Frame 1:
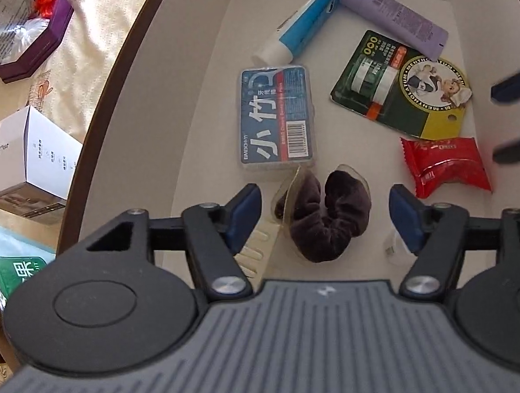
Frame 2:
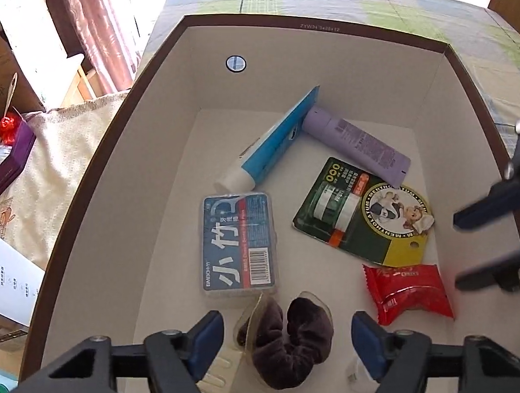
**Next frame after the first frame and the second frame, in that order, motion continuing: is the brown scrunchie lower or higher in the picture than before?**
Lower.

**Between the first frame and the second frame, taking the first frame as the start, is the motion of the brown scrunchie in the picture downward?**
Yes.

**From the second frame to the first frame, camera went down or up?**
Down.

